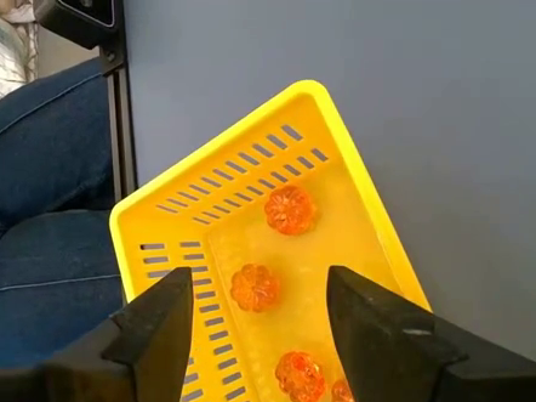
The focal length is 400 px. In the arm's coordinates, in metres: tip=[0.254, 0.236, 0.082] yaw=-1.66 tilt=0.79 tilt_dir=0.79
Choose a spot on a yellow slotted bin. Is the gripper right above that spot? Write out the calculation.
Yellow slotted bin: pixel (205, 207)
Where the gripper would land: (365, 277)
Error right in the picture: about -0.068 m
Error up in the picture: about 0.034 m
Picture right, in the arm's axes = (cos(yaw), sin(yaw)) = (cos(-1.66), sin(-1.66)) = (-0.089, -0.996)
Picture up, in the arm's axes = (-sin(yaw), cos(yaw)) = (0.996, -0.089)
Move = error right * picture right + error up * picture up = -0.068 * (-0.089, -0.996) + 0.034 * (0.996, -0.089) = (0.040, 0.065) m
New position = tip + move = (0.254, 0.236) + (0.040, 0.065) = (0.294, 0.301) m
Length of the move = sqrt(0.040^2 + 0.065^2) = 0.076 m
Lined up (within 0.02 m)? 0.076 >= 0.02, so no
